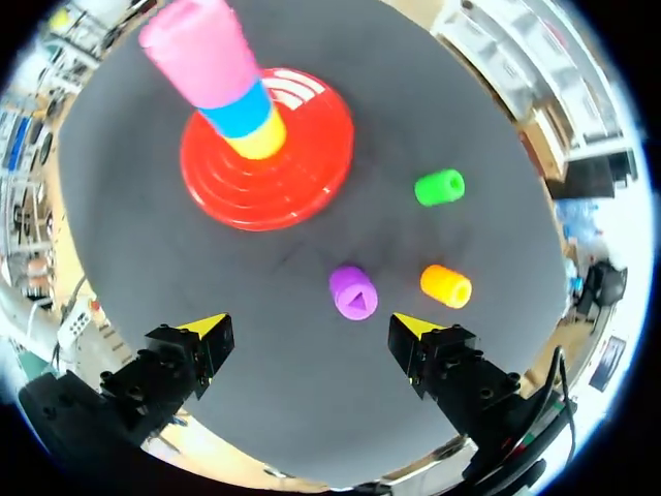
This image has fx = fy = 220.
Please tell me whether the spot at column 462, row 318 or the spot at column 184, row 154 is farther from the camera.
spot at column 462, row 318
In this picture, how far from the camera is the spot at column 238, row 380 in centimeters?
21.8
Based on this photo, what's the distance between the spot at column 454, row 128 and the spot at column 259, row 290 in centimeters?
29.0
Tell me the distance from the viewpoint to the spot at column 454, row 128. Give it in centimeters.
19.9
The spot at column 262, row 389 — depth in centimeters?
21.9
